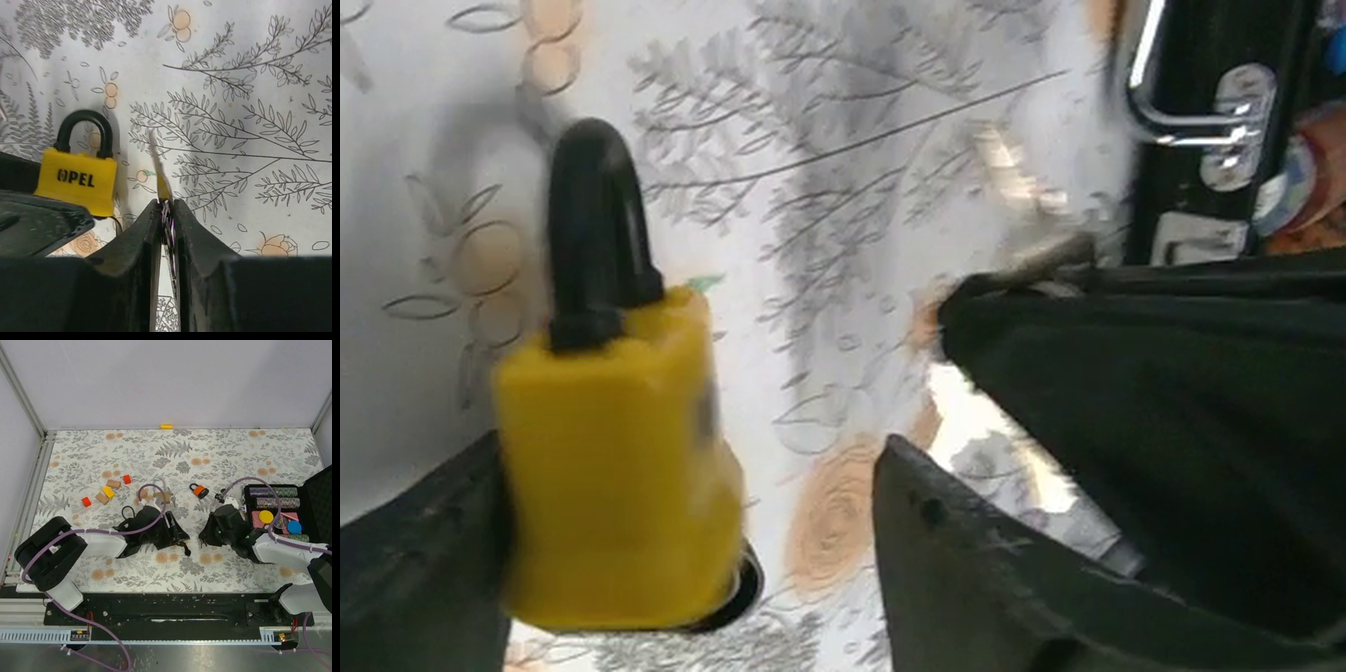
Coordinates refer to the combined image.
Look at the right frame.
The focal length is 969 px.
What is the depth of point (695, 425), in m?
0.124
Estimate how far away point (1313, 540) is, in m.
0.157
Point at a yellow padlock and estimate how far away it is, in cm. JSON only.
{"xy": [616, 455], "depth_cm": 11.8}
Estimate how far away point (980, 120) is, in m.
0.235
